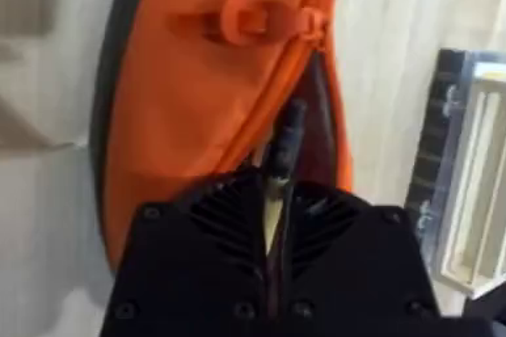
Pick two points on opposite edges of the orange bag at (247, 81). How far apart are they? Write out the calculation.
Actual span ≈ 9.5 cm
Endpoints: (115, 92), (335, 74)
Span in pixels = √((335 - 115)² + (92 - 74)²) = 221 px
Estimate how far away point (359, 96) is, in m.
0.36
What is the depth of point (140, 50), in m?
0.20
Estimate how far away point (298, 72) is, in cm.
20.2
